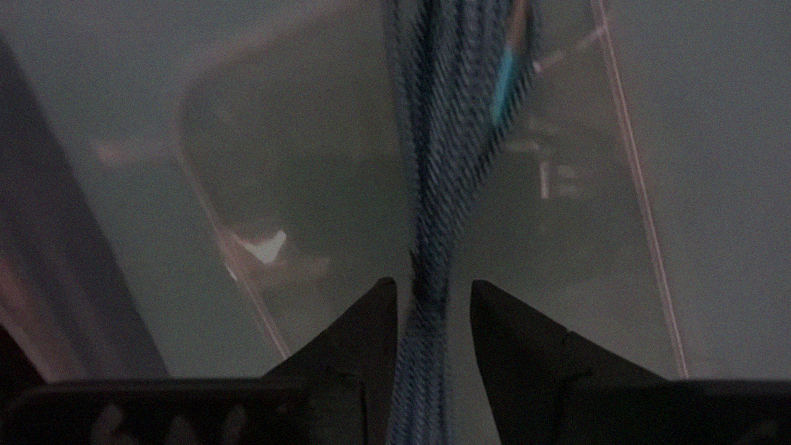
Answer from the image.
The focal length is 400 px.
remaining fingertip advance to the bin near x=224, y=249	1.5 centimetres
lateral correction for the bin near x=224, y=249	left
